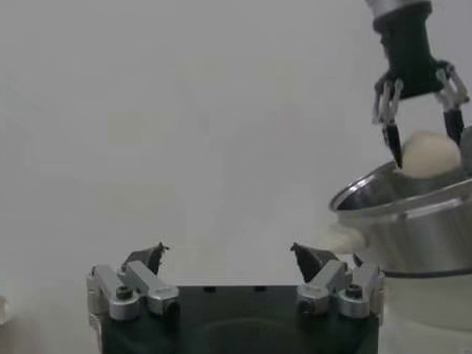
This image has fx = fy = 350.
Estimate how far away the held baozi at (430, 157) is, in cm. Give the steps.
Real size ≈ 5.7 cm
Edge pixels: (430, 131), (430, 178)
Size in the image = 178 - 131 = 47 px
Distance from the camera = focal length × real size / size in the image = 350 × 5.7 / 47 = 42.4 cm
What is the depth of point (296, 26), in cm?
67.8
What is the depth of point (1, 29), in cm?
69.1
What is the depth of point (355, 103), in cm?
70.3
